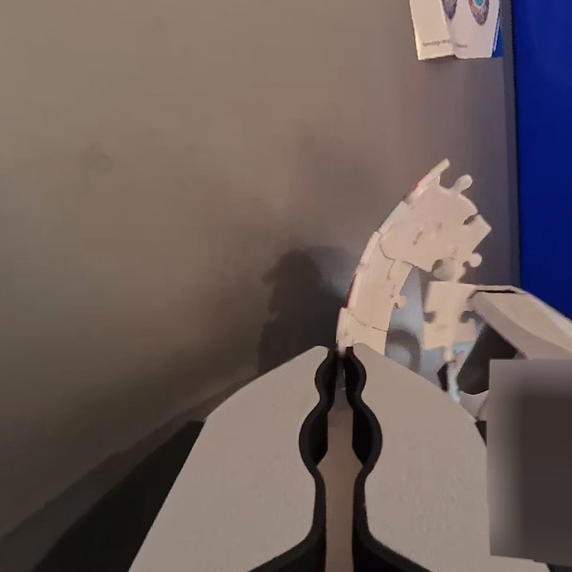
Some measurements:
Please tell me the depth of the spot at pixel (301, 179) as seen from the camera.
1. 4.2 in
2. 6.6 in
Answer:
2.
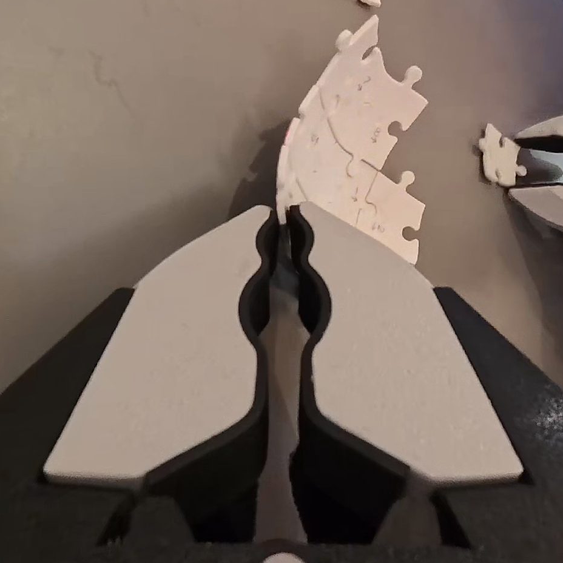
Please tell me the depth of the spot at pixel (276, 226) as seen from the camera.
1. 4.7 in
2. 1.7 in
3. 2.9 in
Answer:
1.
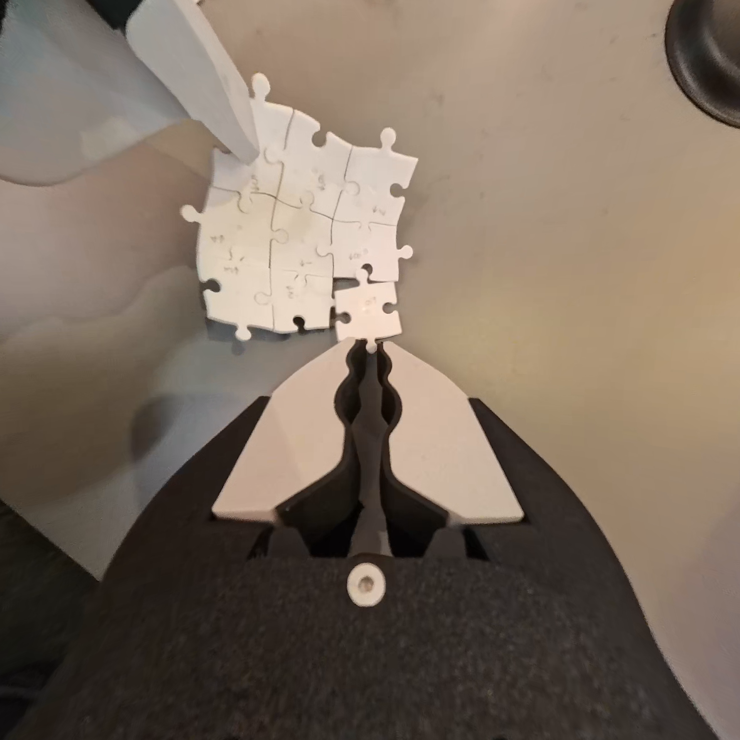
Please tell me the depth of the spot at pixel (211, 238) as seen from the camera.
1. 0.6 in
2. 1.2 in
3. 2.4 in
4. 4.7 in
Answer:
4.
